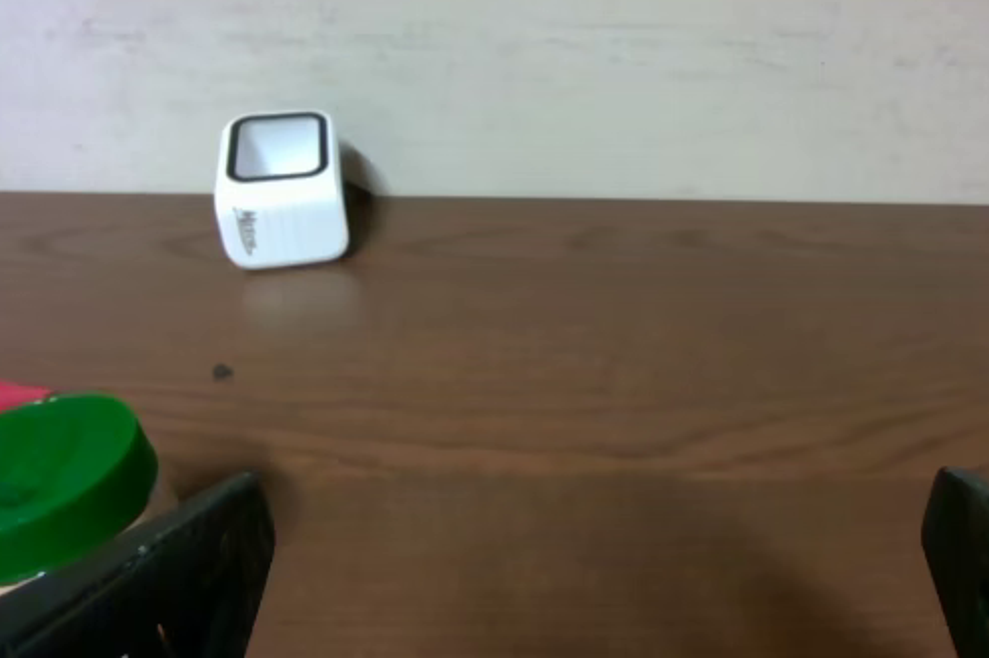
From the jaws, how far left or right is the green lid (centimetres)? Tell me briefly. Probably 17.4 centimetres left.
if the hand moves 5 centimetres straight ahead, does it still fall short of the green lid Yes
